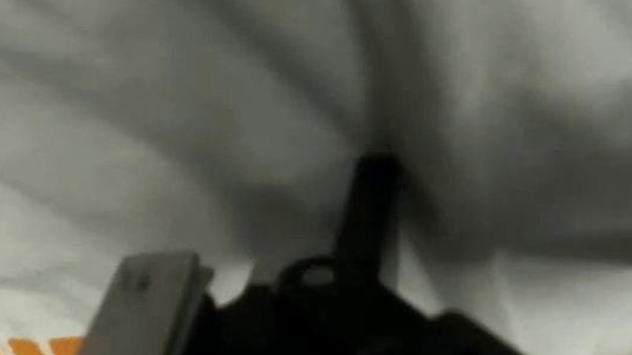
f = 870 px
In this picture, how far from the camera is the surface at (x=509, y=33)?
approximately 136 mm
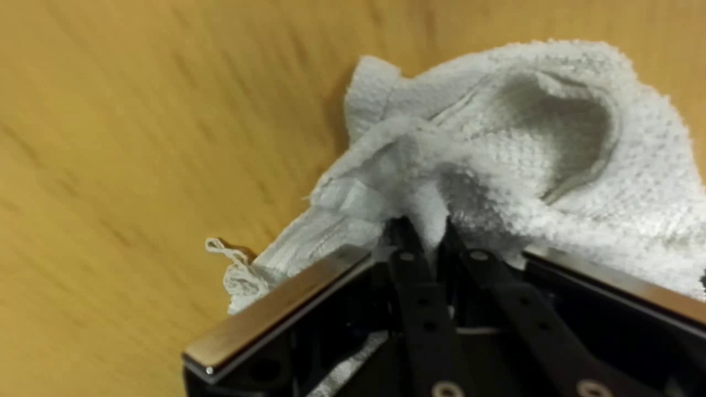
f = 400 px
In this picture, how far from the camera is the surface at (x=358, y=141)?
approximately 144 mm
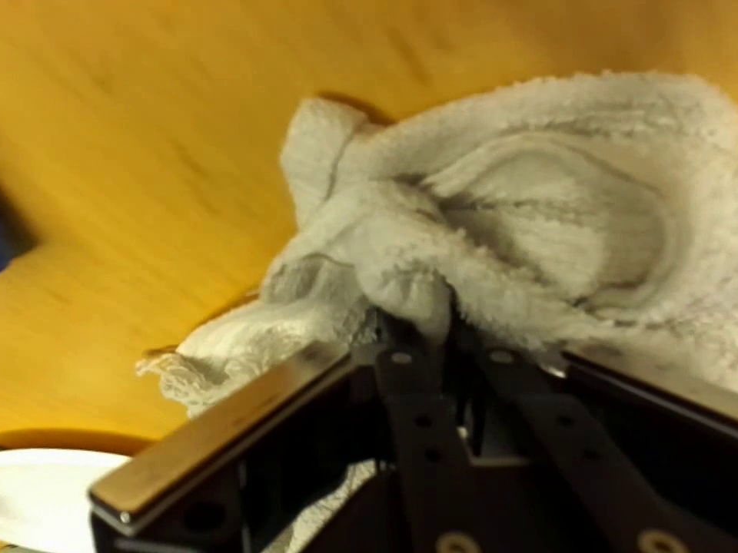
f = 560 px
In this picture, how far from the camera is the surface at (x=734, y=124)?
approximately 132 mm
